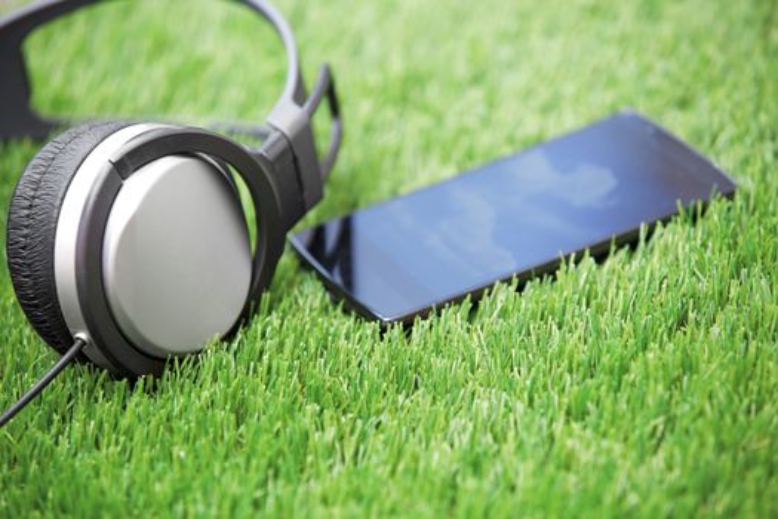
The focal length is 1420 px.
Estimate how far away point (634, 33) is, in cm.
69.1
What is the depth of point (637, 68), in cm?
65.8
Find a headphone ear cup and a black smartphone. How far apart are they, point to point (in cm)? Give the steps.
Headphone ear cup: at (42, 226), depth ≈ 42.8 cm
Black smartphone: at (509, 220), depth ≈ 52.9 cm
Offset across the image ≈ 15.0 cm
Depth offset = 52.9 − 42.8 = 10.1 cm
Distance = √(offset across the image² + depth offset²) = √(15.0² + 10.1²) = 18.1 cm
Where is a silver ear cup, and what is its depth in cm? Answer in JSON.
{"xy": [159, 252], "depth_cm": 44.1}
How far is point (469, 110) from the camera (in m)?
0.647
